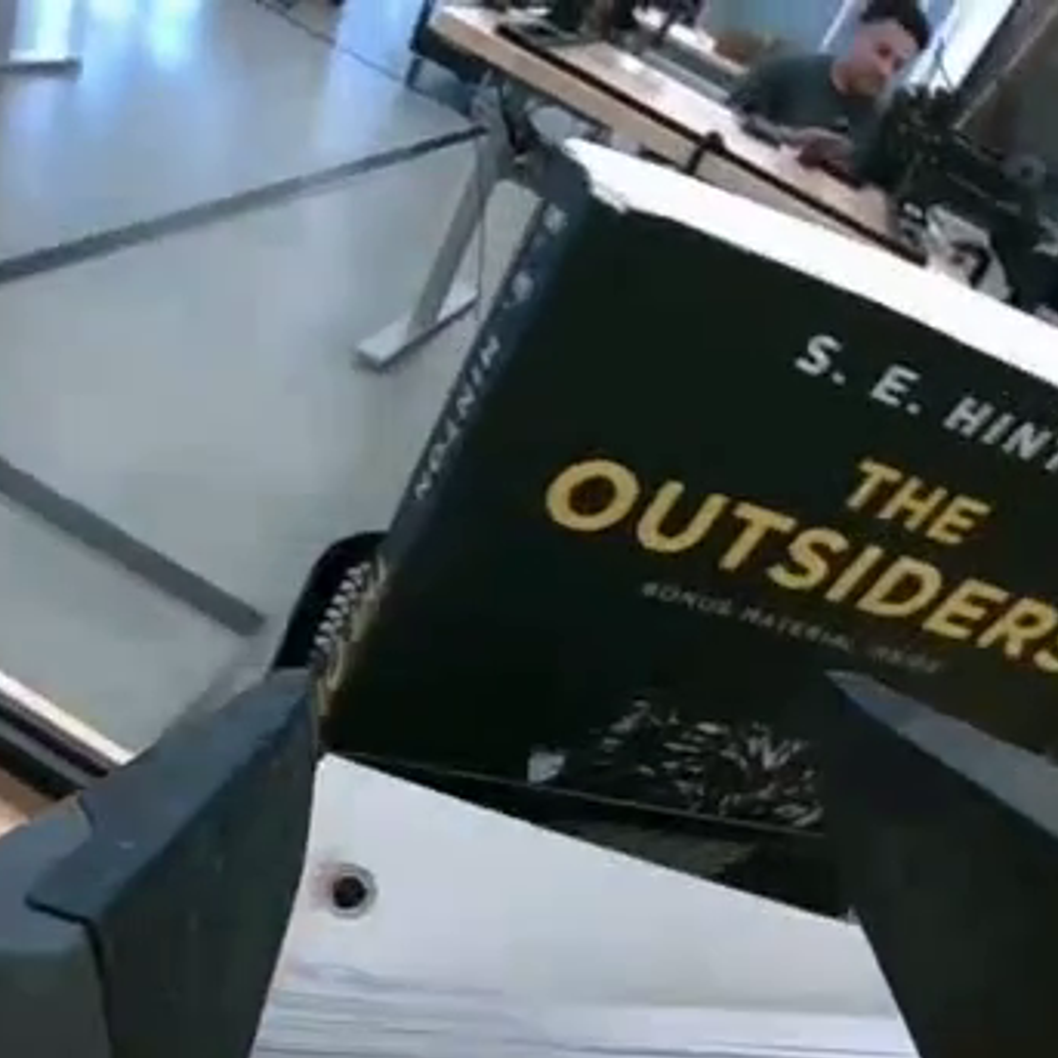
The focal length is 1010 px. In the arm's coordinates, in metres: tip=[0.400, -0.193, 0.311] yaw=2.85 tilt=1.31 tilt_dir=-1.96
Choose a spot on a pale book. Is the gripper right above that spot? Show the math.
Pale book: at (581, 957)
Spot straight below the gripper: (439, 973)
Offset right in the image ≈ 0.020 m
Offset up in the image ≈ 0.005 m
Image right, in the arm's axes = (cos(yaw), sin(yaw)) = (cos(2.85), sin(2.85)) = (-0.958, 0.287)
Image up, in the arm's axes = (-sin(yaw), cos(yaw)) = (-0.287, -0.958)
Move = offset right × image right + offset up × image up = 0.020 × (-0.958, 0.287) + 0.005 × (-0.287, -0.958) = (-0.021, 0.001) m
Goal = tip + move = (0.400, -0.193) + (-0.021, 0.001) = (0.379, -0.192) m
Length of the move = √((-0.021)² + 0.001²) = 0.021 m
Lined up (within 0.02 m)? 0.021 ≥ 0.02, so no
